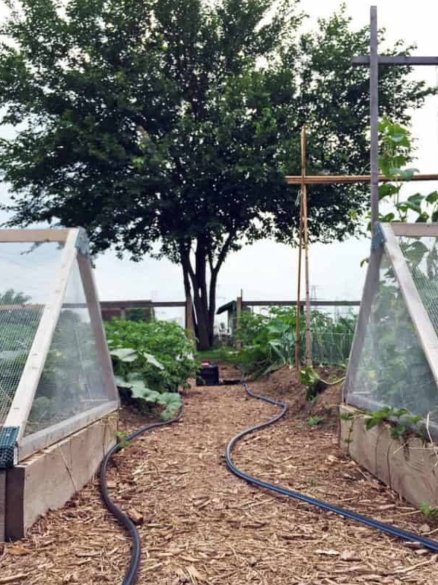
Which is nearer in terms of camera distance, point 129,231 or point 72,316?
point 72,316

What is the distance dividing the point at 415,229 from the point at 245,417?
8.99 ft

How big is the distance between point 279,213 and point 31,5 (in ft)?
24.1

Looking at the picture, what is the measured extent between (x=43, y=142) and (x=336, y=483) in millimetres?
11797

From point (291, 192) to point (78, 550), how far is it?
11641mm

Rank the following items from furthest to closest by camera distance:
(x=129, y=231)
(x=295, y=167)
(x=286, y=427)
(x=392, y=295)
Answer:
(x=129, y=231) > (x=295, y=167) > (x=286, y=427) > (x=392, y=295)

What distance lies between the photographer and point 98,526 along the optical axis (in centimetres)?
258

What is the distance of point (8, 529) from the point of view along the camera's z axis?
2.29 meters

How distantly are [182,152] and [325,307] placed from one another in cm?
494

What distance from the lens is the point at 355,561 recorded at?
2.14 meters

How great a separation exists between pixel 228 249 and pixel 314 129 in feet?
11.7

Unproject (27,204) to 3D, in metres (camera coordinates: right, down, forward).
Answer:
(-4.58, -2.10, 14.73)

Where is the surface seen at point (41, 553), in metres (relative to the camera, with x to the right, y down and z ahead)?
(-0.65, 0.95, 2.24)

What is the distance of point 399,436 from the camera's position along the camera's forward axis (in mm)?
2844

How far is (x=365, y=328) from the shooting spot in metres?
3.78

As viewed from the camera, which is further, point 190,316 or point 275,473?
point 190,316

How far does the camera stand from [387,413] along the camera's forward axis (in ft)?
9.72

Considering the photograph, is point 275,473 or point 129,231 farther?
point 129,231

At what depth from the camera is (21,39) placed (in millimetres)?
13606

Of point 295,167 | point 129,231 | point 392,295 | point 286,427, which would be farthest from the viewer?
point 129,231

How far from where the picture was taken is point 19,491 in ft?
7.53

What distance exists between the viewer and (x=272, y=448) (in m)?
4.16

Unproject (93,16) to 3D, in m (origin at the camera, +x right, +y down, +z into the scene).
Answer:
(-2.77, -6.10, 13.68)
